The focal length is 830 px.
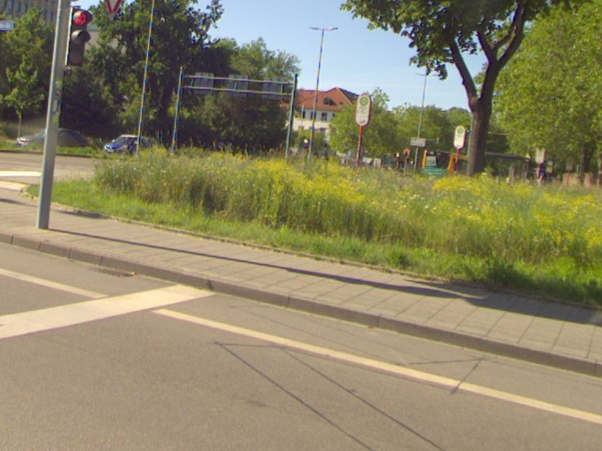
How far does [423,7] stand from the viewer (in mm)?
25471

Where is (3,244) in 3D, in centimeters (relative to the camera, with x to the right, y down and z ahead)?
(-402, 28, 1085)

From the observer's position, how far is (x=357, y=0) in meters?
26.9

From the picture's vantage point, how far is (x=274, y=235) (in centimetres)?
1362

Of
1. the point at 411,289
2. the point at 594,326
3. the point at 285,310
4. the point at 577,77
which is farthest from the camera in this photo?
the point at 577,77

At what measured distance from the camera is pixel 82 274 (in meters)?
9.34

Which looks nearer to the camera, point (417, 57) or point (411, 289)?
point (411, 289)

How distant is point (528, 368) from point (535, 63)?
51485 mm

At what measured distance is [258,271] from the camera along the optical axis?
35.5ft

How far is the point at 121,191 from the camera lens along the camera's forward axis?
1580 cm

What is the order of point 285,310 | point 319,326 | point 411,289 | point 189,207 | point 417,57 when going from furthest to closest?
point 417,57
point 189,207
point 411,289
point 285,310
point 319,326

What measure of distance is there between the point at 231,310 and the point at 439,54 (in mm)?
18828

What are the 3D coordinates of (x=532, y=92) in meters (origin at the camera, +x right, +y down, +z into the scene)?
(13.96, -8.07, 54.79)

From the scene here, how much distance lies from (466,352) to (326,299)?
1.73m

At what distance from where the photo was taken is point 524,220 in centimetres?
1501

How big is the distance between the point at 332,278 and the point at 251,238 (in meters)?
2.48

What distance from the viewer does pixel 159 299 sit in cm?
871

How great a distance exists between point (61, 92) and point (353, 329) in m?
72.1

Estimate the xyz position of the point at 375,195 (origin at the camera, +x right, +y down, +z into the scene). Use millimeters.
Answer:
(1434, -599, 17341)

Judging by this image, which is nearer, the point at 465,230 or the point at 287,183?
the point at 465,230

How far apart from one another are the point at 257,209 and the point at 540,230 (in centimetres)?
446

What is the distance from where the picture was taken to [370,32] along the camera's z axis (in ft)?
96.2

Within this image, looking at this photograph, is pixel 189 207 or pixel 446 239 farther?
pixel 189 207
